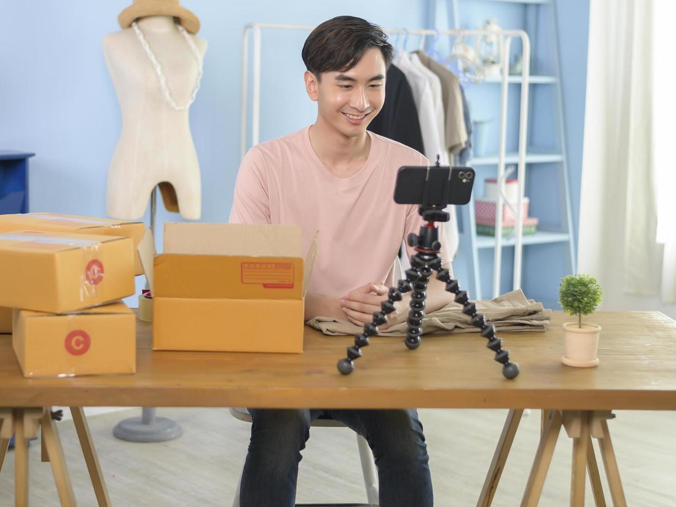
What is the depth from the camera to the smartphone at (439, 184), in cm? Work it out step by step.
Opposite edges: (395, 184), (472, 188)
True size parallel to the image plane ≈ 12.9 cm
Apparent size = √((472 − 395)² + (188 − 184)²) = 77 px
Focal length ≈ 970 px
Depth = focal length × true size / apparent size = 970 × 12.9 / 77 = 162.5 cm
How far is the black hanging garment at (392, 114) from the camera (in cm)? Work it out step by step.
Opposite edges: (393, 64), (394, 140)
True size parallel to the image plane ≈ 28.6 cm
Apparent size = √((394 − 393)² + (140 − 64)²) = 76 px
Depth = focal length × true size / apparent size = 970 × 28.6 / 76 = 365.0 cm
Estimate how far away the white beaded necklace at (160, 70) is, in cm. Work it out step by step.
Opposite edges: (136, 22), (176, 110)
True size parallel to the image plane ≈ 32.1 cm
Apparent size = √((176 − 136)² + (110 − 22)²) = 97 px
Depth = focal length × true size / apparent size = 970 × 32.1 / 97 = 321.0 cm
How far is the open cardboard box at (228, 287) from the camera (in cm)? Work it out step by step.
Opposite edges: (151, 286), (303, 285)
True size parallel to the image plane ≈ 26.2 cm
Apparent size = √((303 − 151)² + (286 − 285)²) = 152 px
Depth = focal length × true size / apparent size = 970 × 26.2 / 152 = 167.2 cm
